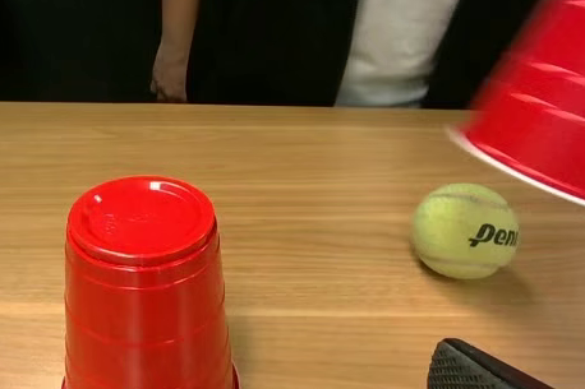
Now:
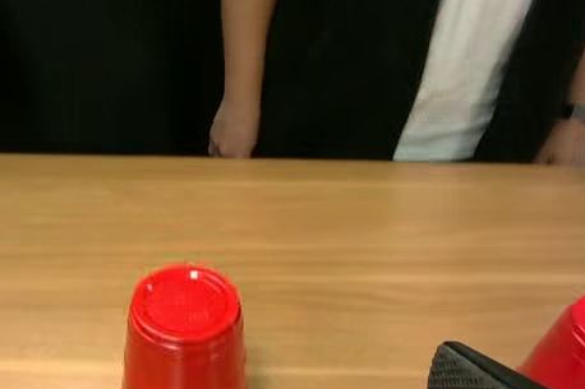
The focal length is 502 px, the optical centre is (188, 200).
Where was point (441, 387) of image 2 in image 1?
on the gripper
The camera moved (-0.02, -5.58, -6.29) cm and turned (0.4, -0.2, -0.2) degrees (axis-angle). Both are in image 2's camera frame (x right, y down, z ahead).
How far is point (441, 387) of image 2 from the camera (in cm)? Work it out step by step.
Match in image 1: it moves with the camera, so can't triangulate
Depth ≈ 7.7 cm
